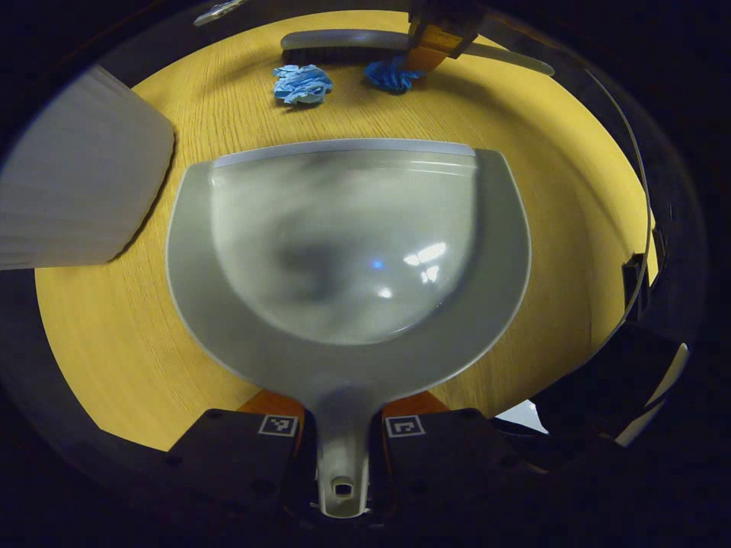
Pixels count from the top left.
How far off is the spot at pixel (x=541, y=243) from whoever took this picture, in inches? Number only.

5.9

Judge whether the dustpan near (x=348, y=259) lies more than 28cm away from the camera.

no

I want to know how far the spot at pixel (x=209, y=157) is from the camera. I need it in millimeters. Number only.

131

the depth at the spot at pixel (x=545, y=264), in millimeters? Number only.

152

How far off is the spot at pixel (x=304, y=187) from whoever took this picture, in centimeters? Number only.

13.8

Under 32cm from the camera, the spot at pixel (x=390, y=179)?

yes

